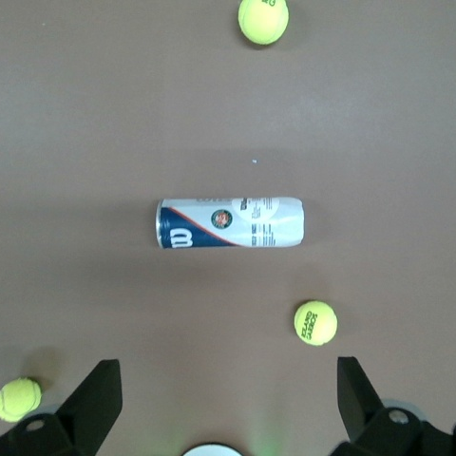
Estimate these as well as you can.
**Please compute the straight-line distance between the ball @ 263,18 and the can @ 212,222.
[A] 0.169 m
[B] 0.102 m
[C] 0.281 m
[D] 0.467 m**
C

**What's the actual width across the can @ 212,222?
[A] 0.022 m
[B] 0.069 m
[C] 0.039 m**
B

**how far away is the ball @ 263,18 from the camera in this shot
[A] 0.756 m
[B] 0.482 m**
B

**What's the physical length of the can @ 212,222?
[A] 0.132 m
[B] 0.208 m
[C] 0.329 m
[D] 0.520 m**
B

